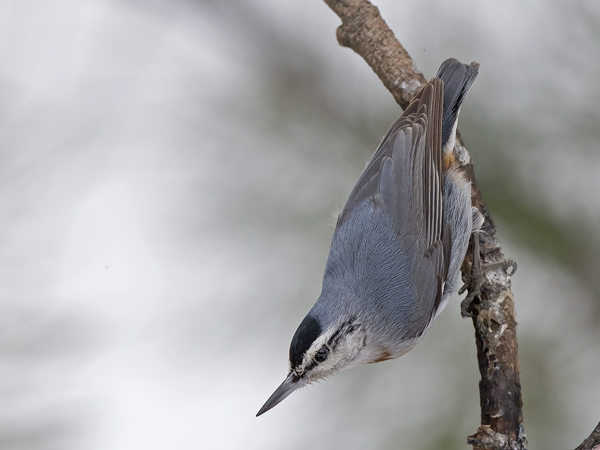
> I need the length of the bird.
Approximately 120 mm.
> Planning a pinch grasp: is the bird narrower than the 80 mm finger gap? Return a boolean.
true
